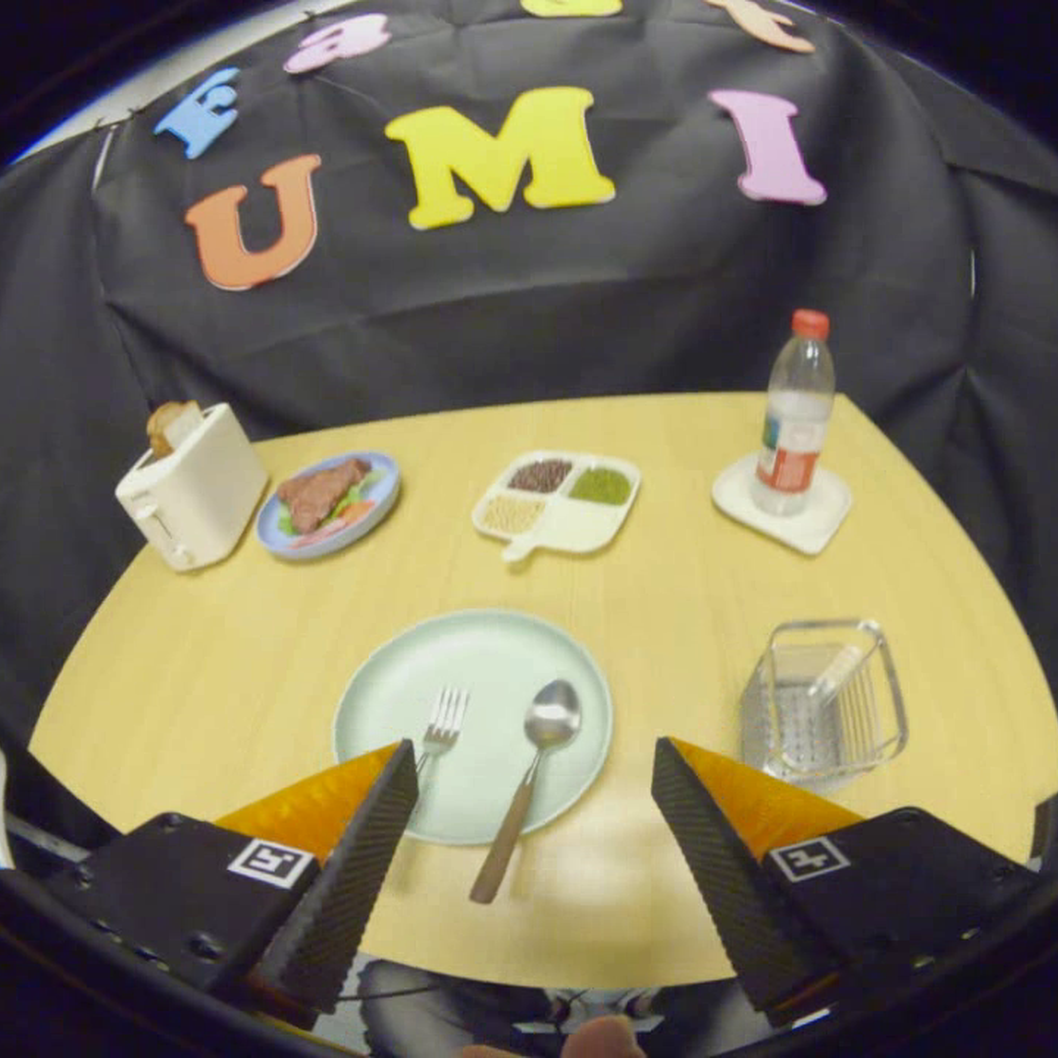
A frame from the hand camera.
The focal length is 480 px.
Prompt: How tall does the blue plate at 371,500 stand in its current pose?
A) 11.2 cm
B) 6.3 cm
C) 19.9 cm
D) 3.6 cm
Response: D)

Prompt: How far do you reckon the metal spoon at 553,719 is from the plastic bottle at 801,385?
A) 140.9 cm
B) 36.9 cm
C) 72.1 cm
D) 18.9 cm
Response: B)

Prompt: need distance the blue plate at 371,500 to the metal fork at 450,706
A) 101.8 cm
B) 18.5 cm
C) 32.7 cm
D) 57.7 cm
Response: C)

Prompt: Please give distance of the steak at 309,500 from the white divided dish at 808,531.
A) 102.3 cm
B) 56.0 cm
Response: B)

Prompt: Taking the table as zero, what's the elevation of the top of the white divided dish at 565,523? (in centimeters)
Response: 1.6 cm

